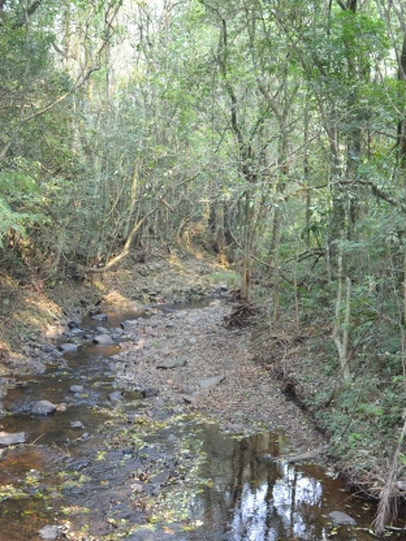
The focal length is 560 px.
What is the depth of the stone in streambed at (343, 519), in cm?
714.1
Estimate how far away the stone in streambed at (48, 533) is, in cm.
667.6
